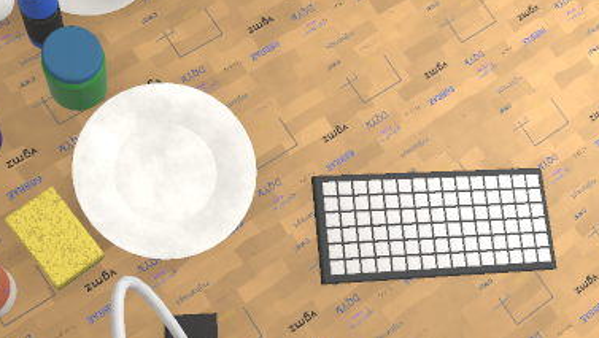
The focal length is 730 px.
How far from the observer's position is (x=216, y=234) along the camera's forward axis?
824 millimetres

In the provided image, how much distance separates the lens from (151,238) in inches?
31.94

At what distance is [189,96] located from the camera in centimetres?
86.0

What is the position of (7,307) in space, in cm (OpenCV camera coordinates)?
(-31.0, 14.6, 75.0)

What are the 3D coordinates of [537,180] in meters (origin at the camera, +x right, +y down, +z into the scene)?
(0.301, 0.015, 0.933)

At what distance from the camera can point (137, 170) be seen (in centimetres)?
83.6

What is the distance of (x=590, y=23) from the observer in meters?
1.034

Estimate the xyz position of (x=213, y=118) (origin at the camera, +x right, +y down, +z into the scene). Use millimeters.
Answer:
(-103, -60, 863)

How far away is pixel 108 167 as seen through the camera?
32.59 inches

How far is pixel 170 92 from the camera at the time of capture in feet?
2.808

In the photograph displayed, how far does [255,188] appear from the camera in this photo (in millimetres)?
845

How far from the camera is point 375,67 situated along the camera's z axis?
3.095 feet
